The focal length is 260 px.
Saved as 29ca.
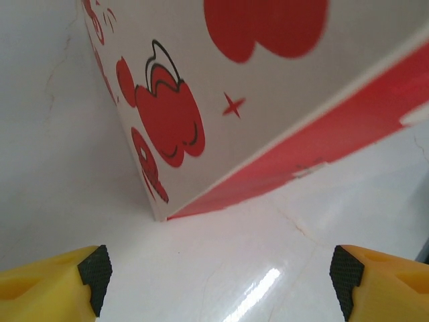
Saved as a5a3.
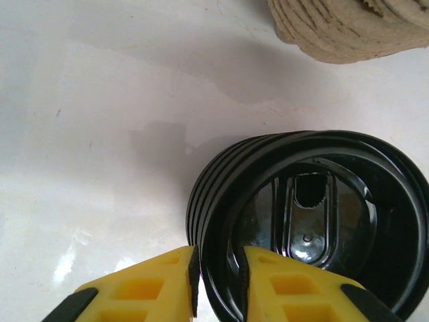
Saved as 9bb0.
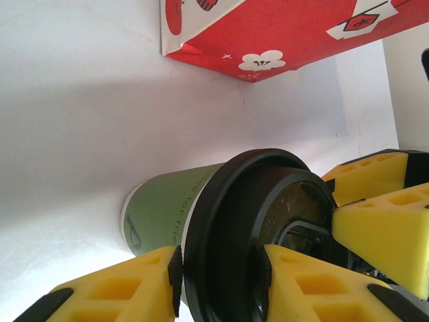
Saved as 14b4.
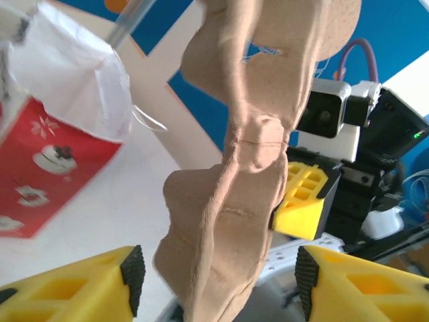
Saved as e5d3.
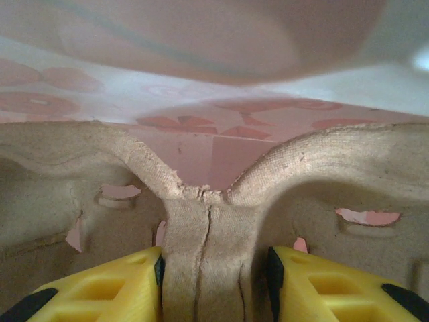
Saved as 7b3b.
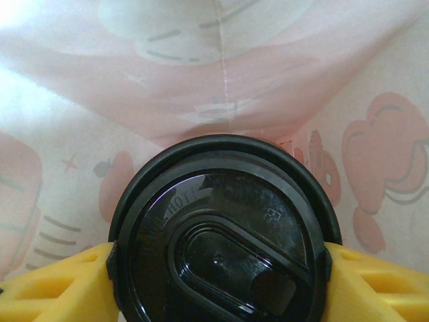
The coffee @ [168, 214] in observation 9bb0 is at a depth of 12.3 centimeters.
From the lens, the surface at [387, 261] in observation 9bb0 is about 10.5 centimeters away.
